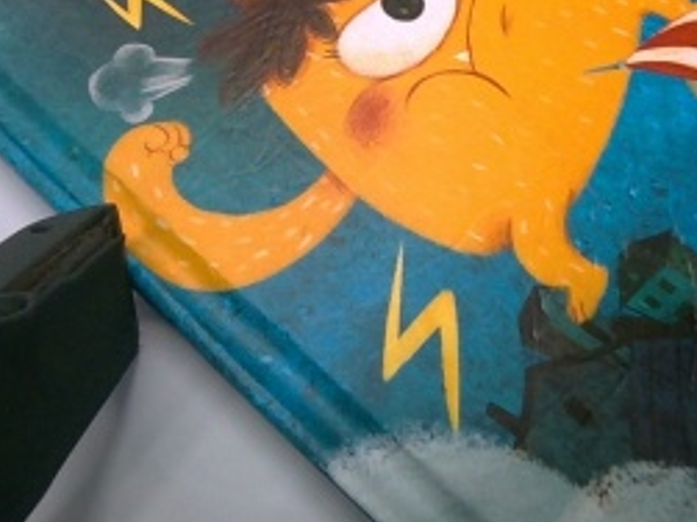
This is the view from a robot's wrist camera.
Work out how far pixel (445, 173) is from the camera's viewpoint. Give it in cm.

About 9.3 cm

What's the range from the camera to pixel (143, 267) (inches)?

About 3.5 in

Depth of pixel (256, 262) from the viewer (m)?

About 0.088 m

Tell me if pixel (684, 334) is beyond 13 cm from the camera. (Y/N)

N

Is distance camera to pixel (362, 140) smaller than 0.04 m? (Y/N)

N

